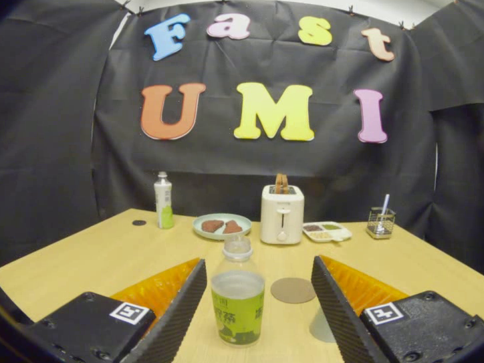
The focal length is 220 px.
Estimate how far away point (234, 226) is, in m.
0.69
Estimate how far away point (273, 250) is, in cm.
55.4
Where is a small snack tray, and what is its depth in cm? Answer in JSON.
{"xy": [327, 232], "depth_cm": 65.8}
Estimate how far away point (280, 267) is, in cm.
44.7
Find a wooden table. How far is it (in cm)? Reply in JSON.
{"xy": [90, 263], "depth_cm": 32.9}
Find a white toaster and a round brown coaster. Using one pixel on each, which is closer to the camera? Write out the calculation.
White toaster: pixel (281, 214), depth: about 58.3 cm
Round brown coaster: pixel (293, 290), depth: about 34.9 cm
Depths: 34.9 < 58.3
Closer to the camera: round brown coaster
